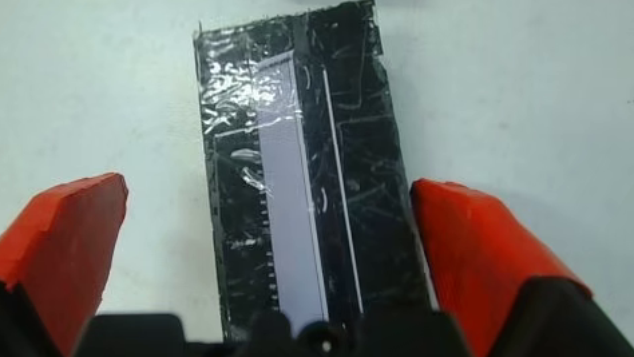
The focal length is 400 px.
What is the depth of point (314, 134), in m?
0.107
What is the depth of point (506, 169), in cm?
12.3
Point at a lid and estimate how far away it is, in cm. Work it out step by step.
Location: (302, 189)
Opposite edges: (209, 189), (401, 154)
Size in the image = √((401 − 209)² + (189 − 154)²) = 195 px
Real size ≈ 5.1 cm
Depth = focal length × real size ÷ size in the image = 400 × 5.1 ÷ 195 = 10.5 cm
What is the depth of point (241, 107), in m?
0.111
